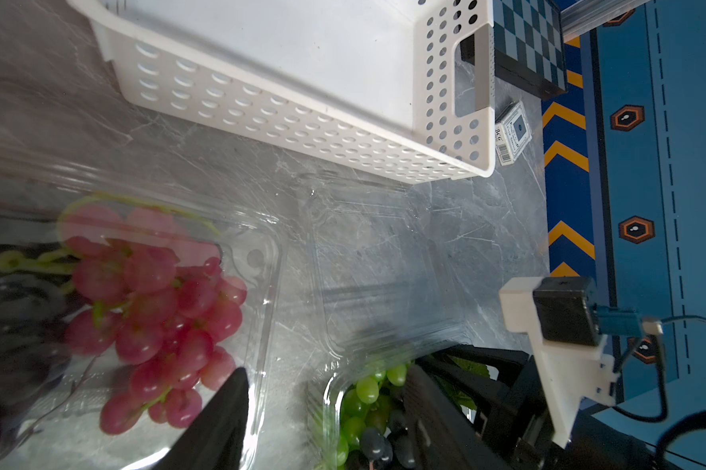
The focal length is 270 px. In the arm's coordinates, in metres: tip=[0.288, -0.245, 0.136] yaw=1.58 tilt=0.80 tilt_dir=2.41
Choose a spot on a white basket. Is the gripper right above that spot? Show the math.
White basket: pixel (325, 77)
Spot straight below the gripper: (234, 318)
Error right in the picture ≈ 0.074 m
Error up in the picture ≈ 0.194 m
Picture right, in the arm's axes = (cos(yaw), sin(yaw)) = (cos(1.58), sin(1.58)) = (-0.009, 1.000)
Picture up, in the arm's axes = (-sin(yaw), cos(yaw)) = (-1.000, -0.009)
Move = error right * picture right + error up * picture up = 0.074 * (-0.009, 1.000) + 0.194 * (-1.000, -0.009) = (-0.195, 0.072) m
Goal = tip + move = (0.288, -0.245) + (-0.195, 0.072) = (0.093, -0.173) m
Length of the move = sqrt((-0.195)^2 + 0.072^2) = 0.208 m
Lined up (within 0.02 m)? 0.208 >= 0.02, so no
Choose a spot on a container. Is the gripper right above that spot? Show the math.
Container: pixel (28, 364)
Spot straight below the gripper: (234, 318)
Error right in the picture ≈ -0.087 m
Error up in the picture ≈ 0.006 m (measured parallel to the ground, though from here the point appears below the landing spot)
Picture right, in the arm's axes = (cos(yaw), sin(yaw)) = (cos(1.58), sin(1.58)) = (-0.009, 1.000)
Picture up, in the arm's axes = (-sin(yaw), cos(yaw)) = (-1.000, -0.009)
Move = error right * picture right + error up * picture up = -0.087 * (-0.009, 1.000) + 0.006 * (-1.000, -0.009) = (-0.005, -0.087) m
Goal = tip + move = (0.288, -0.245) + (-0.005, -0.087) = (0.283, -0.332) m
Length of the move = sqrt((-0.005)^2 + (-0.087)^2) = 0.087 m
Lined up (within 0.02 m)? 0.087 >= 0.02, so no
